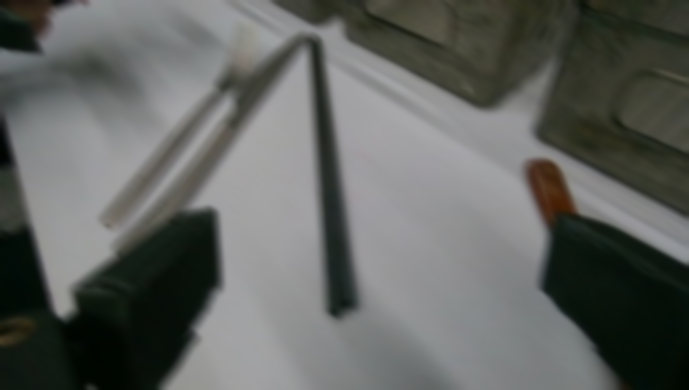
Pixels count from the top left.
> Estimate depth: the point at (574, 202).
18.1 cm
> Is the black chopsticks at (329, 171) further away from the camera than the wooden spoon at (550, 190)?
yes
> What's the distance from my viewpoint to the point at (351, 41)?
29.7 cm
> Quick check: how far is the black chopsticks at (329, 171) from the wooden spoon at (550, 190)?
12.0 cm
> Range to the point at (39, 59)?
36.5 cm
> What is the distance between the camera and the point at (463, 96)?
23.3 cm
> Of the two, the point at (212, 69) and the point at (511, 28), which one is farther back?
the point at (212, 69)
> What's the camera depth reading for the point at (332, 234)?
18.8 cm
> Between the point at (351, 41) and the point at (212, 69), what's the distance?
12.4 cm
